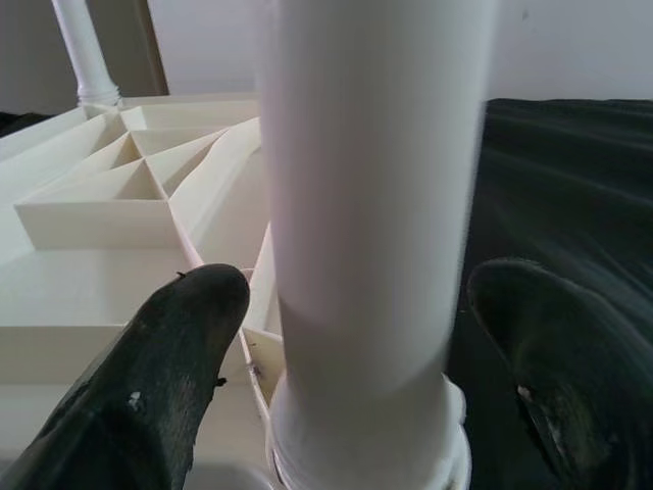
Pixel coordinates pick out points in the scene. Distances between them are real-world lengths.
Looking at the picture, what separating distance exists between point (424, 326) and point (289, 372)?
3.2 centimetres

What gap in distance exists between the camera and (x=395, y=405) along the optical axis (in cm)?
7.5

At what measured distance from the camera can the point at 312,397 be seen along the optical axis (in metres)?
0.081

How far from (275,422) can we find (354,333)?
0.042 m

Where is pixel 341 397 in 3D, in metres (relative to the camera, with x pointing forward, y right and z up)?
(0.077, 0.003, -0.029)

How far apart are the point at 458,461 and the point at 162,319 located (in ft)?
0.231

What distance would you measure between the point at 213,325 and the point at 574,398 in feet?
0.216

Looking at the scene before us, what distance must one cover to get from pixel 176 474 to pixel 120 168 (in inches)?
10.22

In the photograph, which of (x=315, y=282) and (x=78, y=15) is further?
(x=78, y=15)

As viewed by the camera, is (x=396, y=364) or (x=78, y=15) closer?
(x=396, y=364)

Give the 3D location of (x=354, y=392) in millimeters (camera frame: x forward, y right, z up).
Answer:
(76, 5, -28)

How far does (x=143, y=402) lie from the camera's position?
0.059m

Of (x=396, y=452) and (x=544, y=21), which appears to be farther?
(x=544, y=21)

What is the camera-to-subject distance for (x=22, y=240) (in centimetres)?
26.8

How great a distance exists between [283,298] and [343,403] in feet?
0.081

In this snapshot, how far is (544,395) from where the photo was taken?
0.238 ft

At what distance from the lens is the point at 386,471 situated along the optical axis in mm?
82

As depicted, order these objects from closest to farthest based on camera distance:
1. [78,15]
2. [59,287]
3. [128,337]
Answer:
[128,337] < [59,287] < [78,15]

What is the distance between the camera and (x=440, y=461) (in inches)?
3.47

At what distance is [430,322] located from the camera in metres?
0.069

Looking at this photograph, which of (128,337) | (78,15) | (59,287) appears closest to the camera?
(128,337)

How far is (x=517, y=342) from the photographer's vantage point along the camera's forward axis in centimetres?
8.1

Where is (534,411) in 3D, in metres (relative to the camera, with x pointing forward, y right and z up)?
(0.074, 0.037, -0.031)
